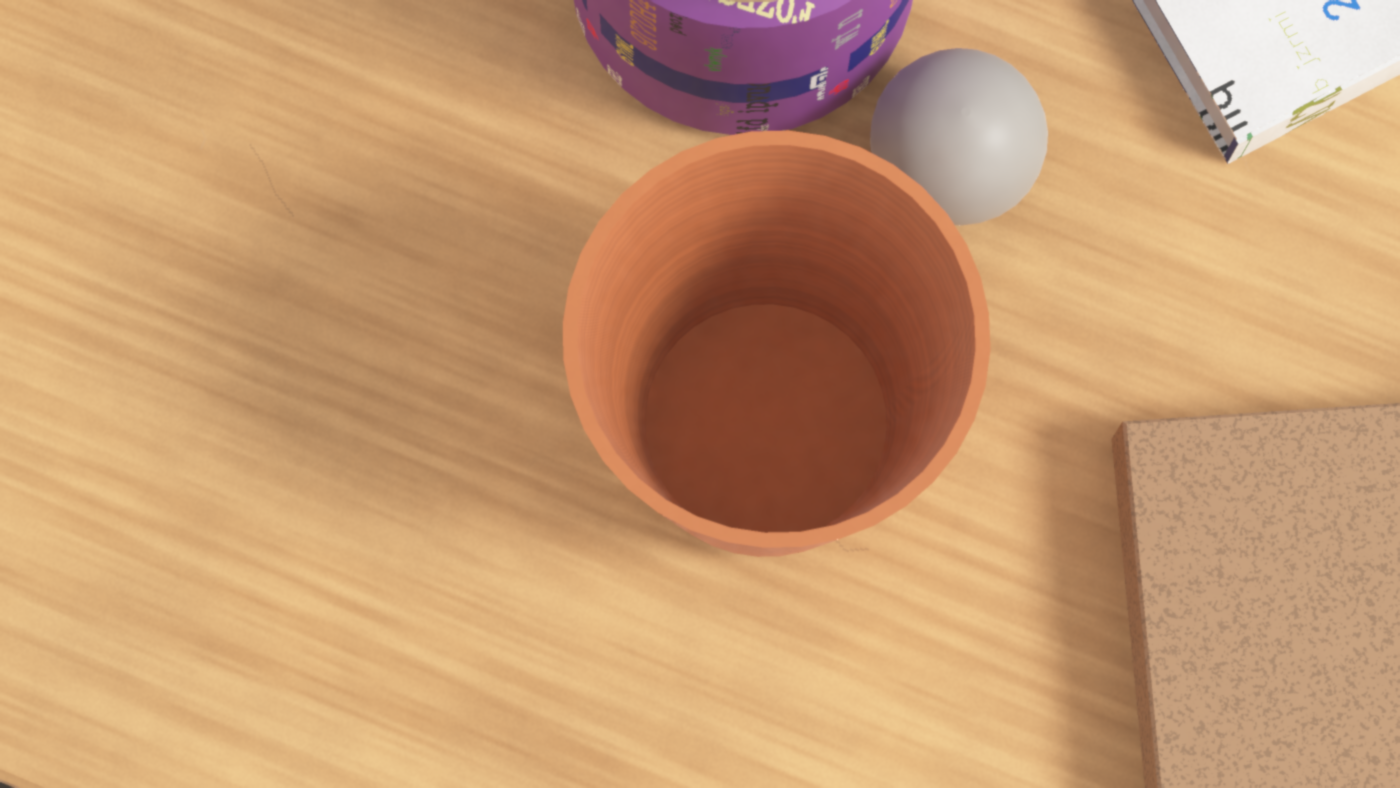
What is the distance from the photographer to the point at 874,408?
793 mm

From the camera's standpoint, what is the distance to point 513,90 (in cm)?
81.2

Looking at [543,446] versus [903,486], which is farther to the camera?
[543,446]

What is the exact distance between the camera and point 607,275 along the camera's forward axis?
72.4cm

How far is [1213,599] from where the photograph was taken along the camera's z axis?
30.18 inches

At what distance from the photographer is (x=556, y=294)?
2.630 ft

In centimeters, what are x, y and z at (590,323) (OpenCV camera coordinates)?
(-2.2, -1.4, 72.0)

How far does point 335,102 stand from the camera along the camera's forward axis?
31.92 inches

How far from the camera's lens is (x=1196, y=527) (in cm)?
77.0

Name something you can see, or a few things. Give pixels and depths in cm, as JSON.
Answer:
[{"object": "ball", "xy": [963, 131], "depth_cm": 76.9}]

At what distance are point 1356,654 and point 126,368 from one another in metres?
0.282

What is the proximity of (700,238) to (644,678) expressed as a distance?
0.102 m

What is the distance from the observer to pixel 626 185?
80.7 centimetres

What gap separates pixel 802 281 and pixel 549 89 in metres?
0.079

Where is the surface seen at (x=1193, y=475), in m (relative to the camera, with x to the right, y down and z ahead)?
(0.109, 0.018, 0.772)

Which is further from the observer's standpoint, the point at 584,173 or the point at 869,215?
the point at 584,173

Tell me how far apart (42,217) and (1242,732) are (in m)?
0.295
